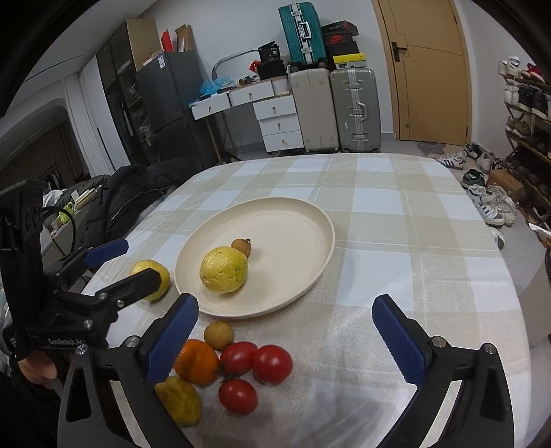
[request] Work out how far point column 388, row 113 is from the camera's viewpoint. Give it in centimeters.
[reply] About 181.9 centimeters.
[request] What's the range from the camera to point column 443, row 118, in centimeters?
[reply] Roughly 161.0 centimeters from the viewpoint.
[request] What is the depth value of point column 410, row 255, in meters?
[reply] Maybe 0.212 meters.
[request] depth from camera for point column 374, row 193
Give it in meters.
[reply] It's about 0.323 meters away.
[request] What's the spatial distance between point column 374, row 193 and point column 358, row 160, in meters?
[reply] The distance is about 0.156 meters.
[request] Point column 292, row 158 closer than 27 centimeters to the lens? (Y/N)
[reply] N
